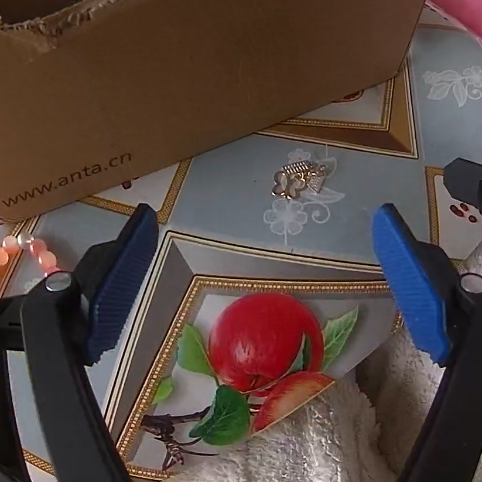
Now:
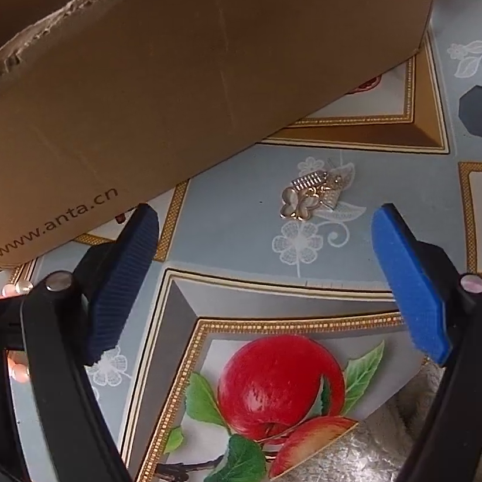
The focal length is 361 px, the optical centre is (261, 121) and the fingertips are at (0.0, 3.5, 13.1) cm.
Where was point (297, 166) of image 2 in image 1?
[287, 155]
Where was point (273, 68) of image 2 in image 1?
[279, 68]
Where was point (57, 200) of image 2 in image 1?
[76, 156]
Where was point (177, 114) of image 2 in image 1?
[197, 93]
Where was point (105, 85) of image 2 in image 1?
[149, 55]
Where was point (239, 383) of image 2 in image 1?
[229, 335]
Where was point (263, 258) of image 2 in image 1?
[255, 227]
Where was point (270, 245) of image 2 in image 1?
[261, 216]
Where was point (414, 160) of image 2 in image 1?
[388, 160]
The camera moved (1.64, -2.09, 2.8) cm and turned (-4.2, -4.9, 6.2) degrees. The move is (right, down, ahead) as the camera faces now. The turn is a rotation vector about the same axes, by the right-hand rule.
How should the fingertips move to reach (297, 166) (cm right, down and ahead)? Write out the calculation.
Match in image 1: (287, 155)
Lens distortion: small
With the camera's turn undone = (287, 155) rotated by (4.2, 4.9, -6.2) degrees = (320, 124)
Shift in y = 124 - 166 = -42 px
Pixels from centre = 124 - 121 = 3 px
Depth = (focal length * move down - pixels from centre * move ahead) / shift = (361 * (-2.09) - 3 * 2.8) / (-42) = (-754.49 - 8.4) / (-42) = -762.89 / (-42) = 18.2 cm
Right of the camera = (x - centre x) * depth / focal length = (297 - 261) * 18.2 / 361 = 1.8 cm
Down from the camera = (y - centre y) * depth / focal length = (166 - 121) * 18.2 / 361 = 2.3 cm
Offset = (right, down, depth) - fingertips = (1.8, 2.3, 18.2) - (0.0, 3.5, 13.1) = (1.8, -1.2, 5.1) cm
Between the fingers? no
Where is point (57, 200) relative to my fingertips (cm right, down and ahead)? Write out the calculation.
Match in image 1: (76, 156)
Lens distortion: too large to triangulate
Depth: about 13.5 cm
Right of the camera: about -8.8 cm
Down from the camera: about 3.4 cm
Offset = (right, down, depth) - fingertips = (-8.8, 3.4, 13.5) - (0.0, 3.5, 13.1) = (-8.8, -0.1, 0.4) cm
Between the fingers? no
